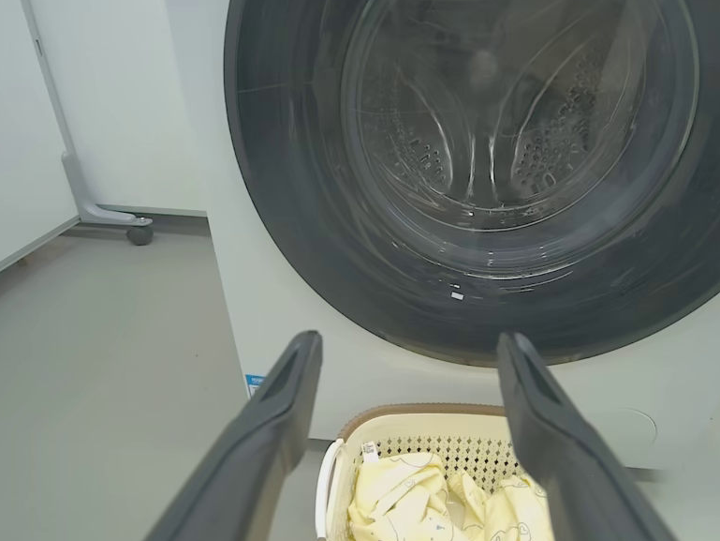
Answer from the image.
How far is point (673, 192) from where the picture was taken?

~375 mm

Give the depth of point (9, 525) relative to the camera.

~580 mm

Farther one, point (189, 443) or point (10, 170)?

point (10, 170)

How far is point (567, 232) from me, looking through this camera?

~447 mm

